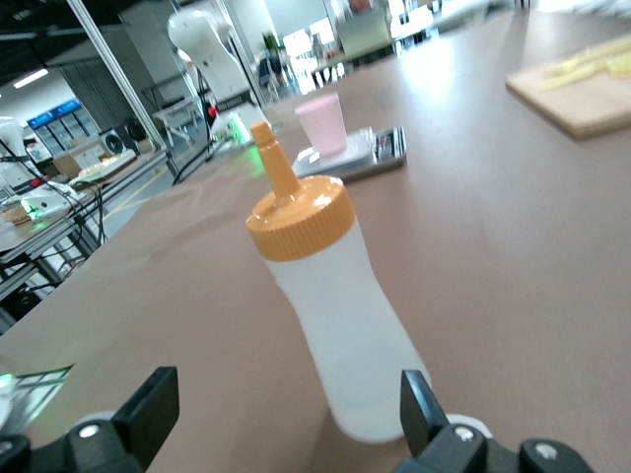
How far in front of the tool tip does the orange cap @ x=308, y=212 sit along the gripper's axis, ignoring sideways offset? ~0.015 m
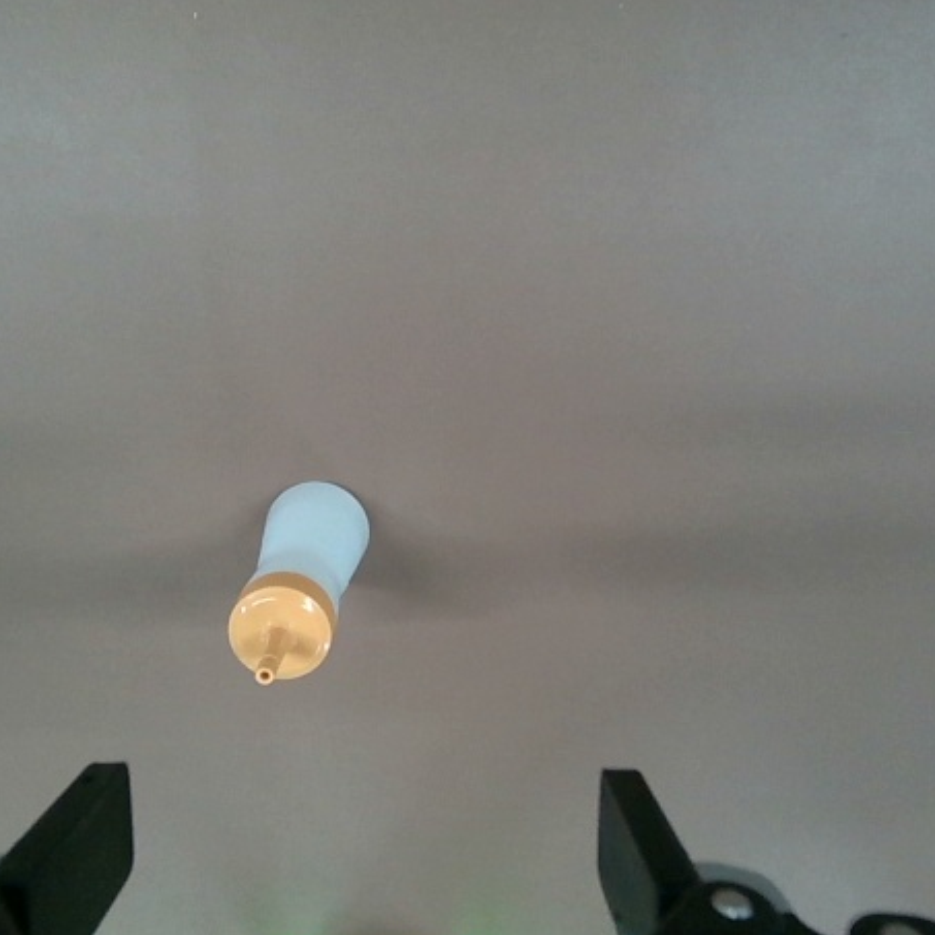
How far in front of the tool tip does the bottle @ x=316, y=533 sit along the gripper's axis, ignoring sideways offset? ~0.312 m
